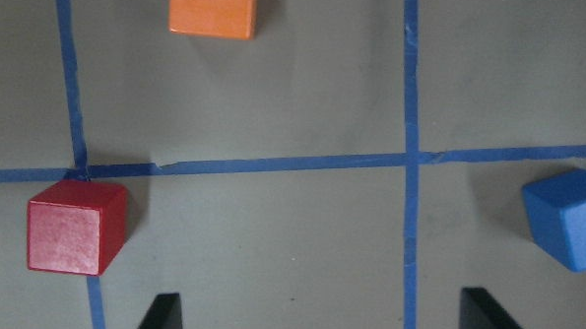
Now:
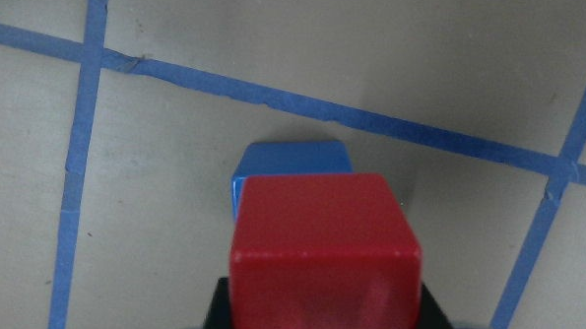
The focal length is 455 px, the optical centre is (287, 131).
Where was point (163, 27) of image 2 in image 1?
[456, 128]
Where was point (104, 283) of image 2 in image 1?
[439, 307]
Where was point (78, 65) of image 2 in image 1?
[404, 167]
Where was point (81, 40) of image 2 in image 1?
[404, 151]
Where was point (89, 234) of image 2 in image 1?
[424, 277]
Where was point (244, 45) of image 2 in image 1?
[508, 126]
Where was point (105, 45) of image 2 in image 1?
[420, 149]
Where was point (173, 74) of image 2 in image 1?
[466, 156]
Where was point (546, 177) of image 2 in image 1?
out of view
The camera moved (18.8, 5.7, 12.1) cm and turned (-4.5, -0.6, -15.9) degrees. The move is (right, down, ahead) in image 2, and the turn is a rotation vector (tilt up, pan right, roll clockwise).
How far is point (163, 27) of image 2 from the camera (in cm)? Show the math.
Same point in image 1: (456, 128)
Lens distortion: small
Without the rotation = (456, 128) rotated by (4.5, 0.6, 15.9) degrees = (461, 140)
Disparity in x = 461 - 163 = 298 px
Pixels from centre = 461 - 287 = 174 px
Depth = (focal length * move right - pixels from centre * move ahead) / disparity = (455 * 18.8 - 174 * 12.1) / 298 = (8554 - 2105.4) / 298 = 6448.6 / 298 = 21.6 cm
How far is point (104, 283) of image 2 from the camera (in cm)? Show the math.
Same point in image 1: (439, 307)
Lens distortion: small
Without the rotation = (439, 307) rotated by (4.5, 0.6, 15.9) degrees = (392, 302)
Disparity in x = 392 - 104 = 288 px
Pixels from centre = 392 - 287 = 105 px
Depth = (focal length * move right - pixels from centre * move ahead) / disparity = (455 * 18.8 - 105 * 12.1) / 288 = (8554 - 1270.5) / 288 = 7283.5 / 288 = 25.3 cm
